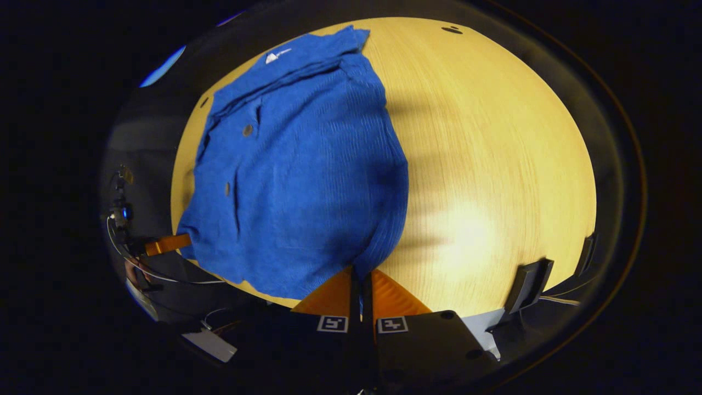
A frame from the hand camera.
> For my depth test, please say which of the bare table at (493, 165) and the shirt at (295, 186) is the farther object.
shirt
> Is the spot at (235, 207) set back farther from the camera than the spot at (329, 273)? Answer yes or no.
Yes
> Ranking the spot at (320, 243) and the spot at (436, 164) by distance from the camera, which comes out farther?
spot at (320, 243)
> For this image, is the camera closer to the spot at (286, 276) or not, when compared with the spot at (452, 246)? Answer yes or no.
No
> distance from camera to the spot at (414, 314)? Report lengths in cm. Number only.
7.1
